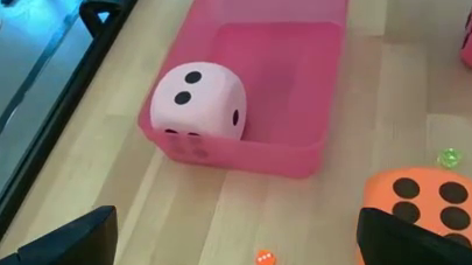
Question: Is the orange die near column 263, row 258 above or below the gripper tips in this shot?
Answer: In the shot, the orange die near column 263, row 258 is below the gripper tips.

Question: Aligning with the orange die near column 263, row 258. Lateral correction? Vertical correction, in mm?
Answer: 47 millimeters to the right and 144 millimeters down in the end effector's frame.

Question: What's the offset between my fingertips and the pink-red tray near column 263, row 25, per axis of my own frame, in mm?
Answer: That's 75 millimeters to the right, 50 millimeters up and 438 millimeters forward.

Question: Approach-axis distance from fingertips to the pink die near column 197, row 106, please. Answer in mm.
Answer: Close to 248 millimeters.

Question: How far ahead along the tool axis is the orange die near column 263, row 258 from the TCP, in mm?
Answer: Approx. 190 millimeters.

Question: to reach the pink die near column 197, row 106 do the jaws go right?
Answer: no

